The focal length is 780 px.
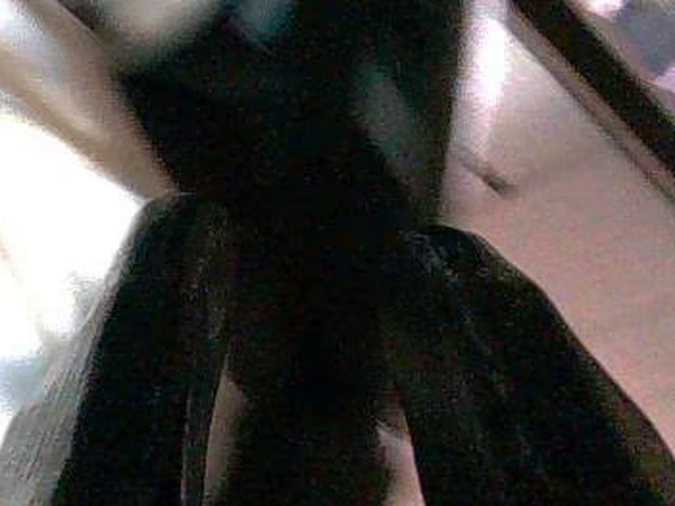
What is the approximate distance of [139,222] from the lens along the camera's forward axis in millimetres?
85

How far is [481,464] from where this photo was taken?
0.227ft

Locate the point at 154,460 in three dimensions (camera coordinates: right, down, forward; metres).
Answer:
(-0.014, 0.016, 0.060)

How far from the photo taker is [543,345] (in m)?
0.075

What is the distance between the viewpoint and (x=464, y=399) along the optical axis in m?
0.073

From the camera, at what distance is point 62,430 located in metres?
0.061

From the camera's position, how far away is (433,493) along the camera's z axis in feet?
0.266

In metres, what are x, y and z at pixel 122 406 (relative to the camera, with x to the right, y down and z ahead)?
(-0.017, 0.012, 0.062)

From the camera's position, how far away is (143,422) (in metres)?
0.062

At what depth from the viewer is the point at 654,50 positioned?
0.855m

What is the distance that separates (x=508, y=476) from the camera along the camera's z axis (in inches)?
2.58

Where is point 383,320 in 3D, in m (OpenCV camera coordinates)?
(0.005, 0.008, 0.101)
